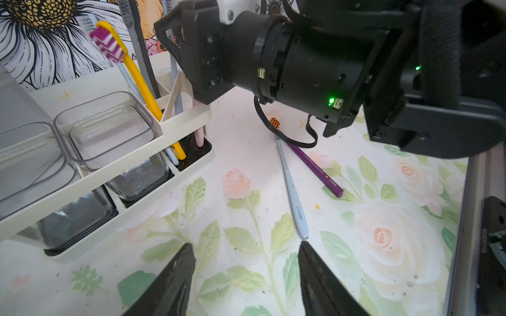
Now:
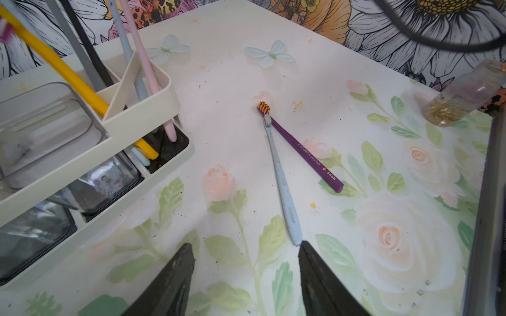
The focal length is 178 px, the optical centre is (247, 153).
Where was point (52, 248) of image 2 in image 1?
[96, 229]
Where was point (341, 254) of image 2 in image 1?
[342, 249]
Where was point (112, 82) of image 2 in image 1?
[160, 94]
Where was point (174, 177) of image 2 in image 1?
[197, 176]
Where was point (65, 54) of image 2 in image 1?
[102, 68]
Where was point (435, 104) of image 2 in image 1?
hidden
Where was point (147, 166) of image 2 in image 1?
[176, 165]
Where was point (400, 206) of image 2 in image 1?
[392, 212]
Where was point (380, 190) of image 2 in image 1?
[374, 198]
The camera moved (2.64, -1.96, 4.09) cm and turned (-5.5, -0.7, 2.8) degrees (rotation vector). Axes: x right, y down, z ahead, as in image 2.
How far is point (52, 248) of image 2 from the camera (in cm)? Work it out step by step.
Same point in image 1: (96, 229)
Lens distortion: small
Corrected for the turn = (96, 229) rotated by (5.5, 0.7, -2.8) degrees = (108, 216)
Disparity in x = 108 - 52 = 56 px
Pixels from centre = 108 - 247 = -139 px
Depth = (focal length · move right - pixels from centre · move ahead) / disparity = (178 · 2.64 - (-139) · 4.09) / 56 = (469.92 - (-568.51)) / 56 = 1038.43 / 56 = 18.5 cm
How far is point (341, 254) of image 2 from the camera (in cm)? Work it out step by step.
Same point in image 1: (342, 249)
Lens distortion: small, but non-square pixels can throw off triangulation
Estimated depth ≈ 20.7 cm
